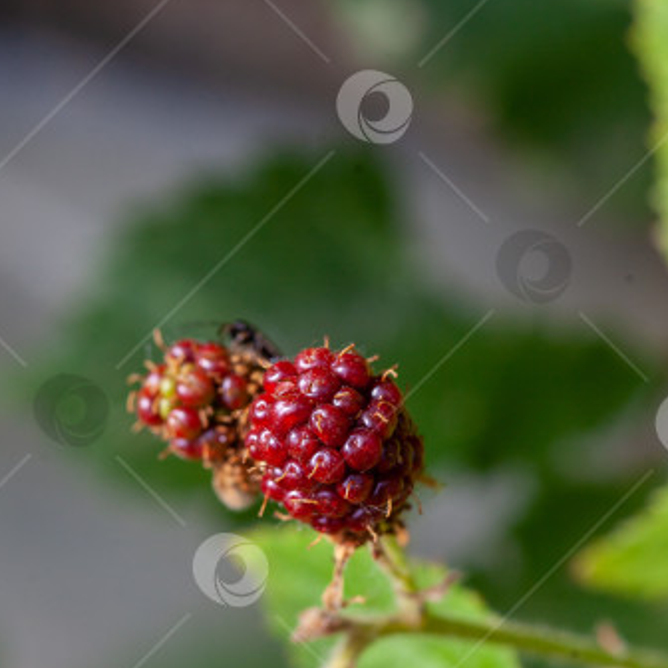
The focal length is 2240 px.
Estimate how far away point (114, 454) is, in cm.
29.2
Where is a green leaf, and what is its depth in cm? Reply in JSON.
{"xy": [394, 665], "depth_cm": 22.4}
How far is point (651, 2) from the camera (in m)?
0.249
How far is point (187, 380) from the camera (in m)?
0.186
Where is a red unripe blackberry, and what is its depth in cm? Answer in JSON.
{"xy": [334, 444], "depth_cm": 17.2}
